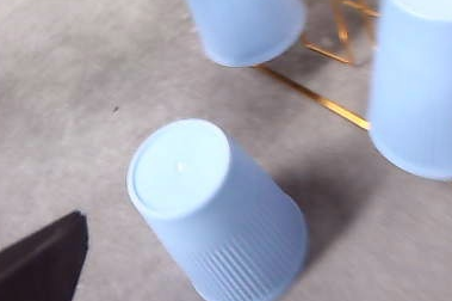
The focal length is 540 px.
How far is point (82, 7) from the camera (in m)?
0.555
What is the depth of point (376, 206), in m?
0.342
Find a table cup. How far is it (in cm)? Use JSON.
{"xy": [218, 213], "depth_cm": 25.9}
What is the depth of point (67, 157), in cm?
44.0
